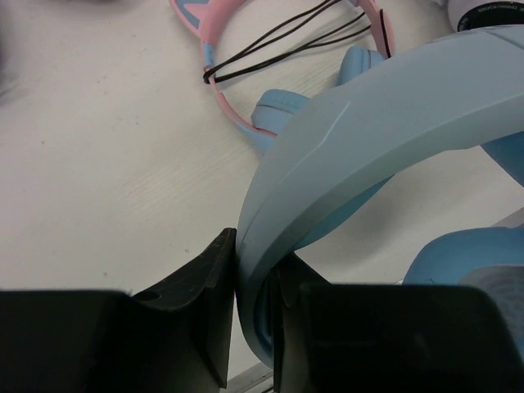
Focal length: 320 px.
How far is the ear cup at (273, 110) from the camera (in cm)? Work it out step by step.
Physical size ≈ 3.9 cm
Endpoints: (259, 127), (290, 92)
Apparent size = sqrt((290 - 259)^2 + (127 - 92)^2) = 47 px
Distance from the camera = focal length * physical size / apparent size = 320 * 3.9 / 47 = 26.6 cm
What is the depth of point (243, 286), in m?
0.107
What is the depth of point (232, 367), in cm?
34.8
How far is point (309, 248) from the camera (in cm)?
34.0
